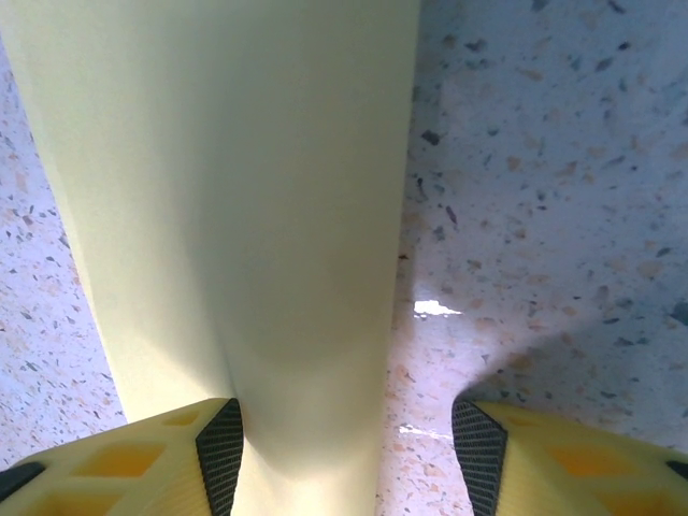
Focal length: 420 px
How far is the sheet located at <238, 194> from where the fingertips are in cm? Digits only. 5.4
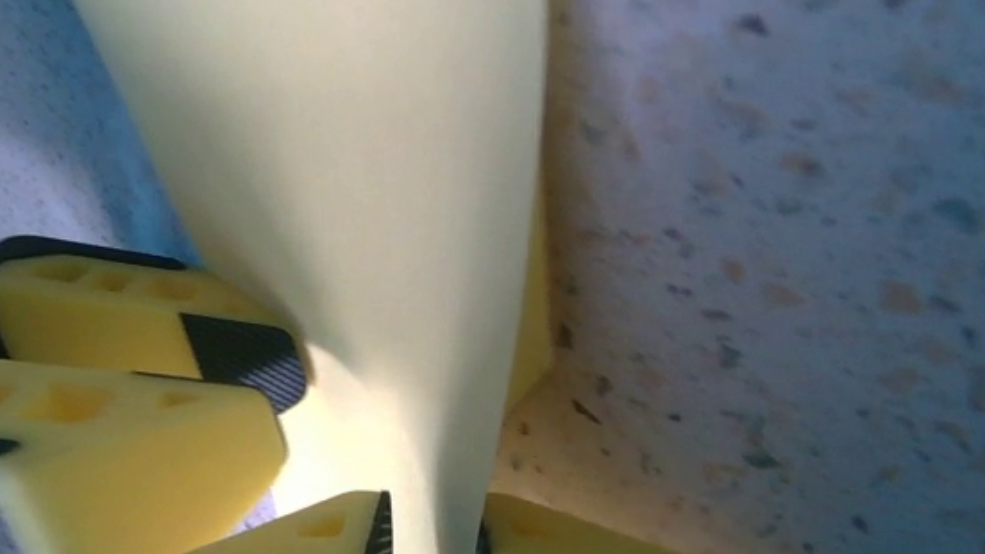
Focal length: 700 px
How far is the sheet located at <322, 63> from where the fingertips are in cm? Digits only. 6.4
